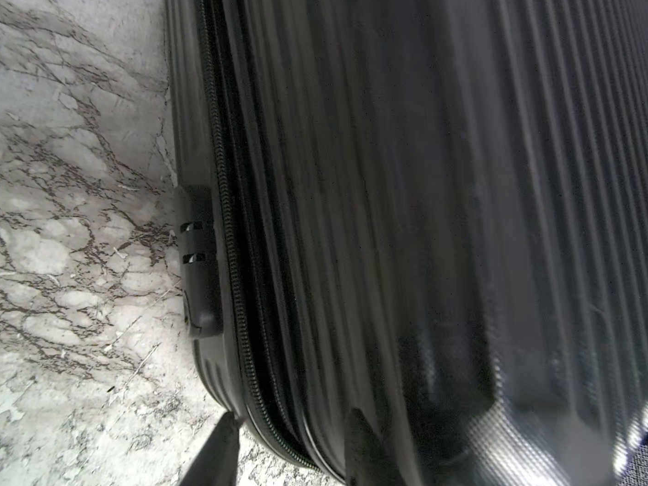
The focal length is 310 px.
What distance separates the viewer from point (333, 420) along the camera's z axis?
4.78 inches

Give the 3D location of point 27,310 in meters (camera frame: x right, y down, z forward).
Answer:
(-0.178, 0.038, 0.163)

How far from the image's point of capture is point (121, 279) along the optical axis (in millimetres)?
198

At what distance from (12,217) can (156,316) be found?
10.3 cm

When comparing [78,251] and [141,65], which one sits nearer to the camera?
[78,251]

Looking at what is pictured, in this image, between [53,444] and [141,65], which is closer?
[53,444]

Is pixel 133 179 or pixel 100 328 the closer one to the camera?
pixel 100 328

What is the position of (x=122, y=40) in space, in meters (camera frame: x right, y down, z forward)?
(-0.155, -0.145, 0.221)

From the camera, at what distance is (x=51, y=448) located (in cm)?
16.1

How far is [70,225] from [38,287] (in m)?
0.040

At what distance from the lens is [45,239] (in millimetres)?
173

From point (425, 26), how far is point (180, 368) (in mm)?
234

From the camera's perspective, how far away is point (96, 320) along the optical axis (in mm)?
185

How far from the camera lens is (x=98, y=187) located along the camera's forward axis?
0.197 metres

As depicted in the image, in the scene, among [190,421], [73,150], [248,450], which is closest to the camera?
[73,150]

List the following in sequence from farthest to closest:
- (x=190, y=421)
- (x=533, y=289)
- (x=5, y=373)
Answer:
1. (x=190, y=421)
2. (x=5, y=373)
3. (x=533, y=289)

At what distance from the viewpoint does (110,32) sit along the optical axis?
21.6cm

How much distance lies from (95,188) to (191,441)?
0.604 feet

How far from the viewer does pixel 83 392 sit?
17.5 cm

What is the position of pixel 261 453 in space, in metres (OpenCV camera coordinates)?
(-0.053, 0.165, 0.249)

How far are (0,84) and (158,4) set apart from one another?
0.134 meters

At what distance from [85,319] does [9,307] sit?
1.53 inches

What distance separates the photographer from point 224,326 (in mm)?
139
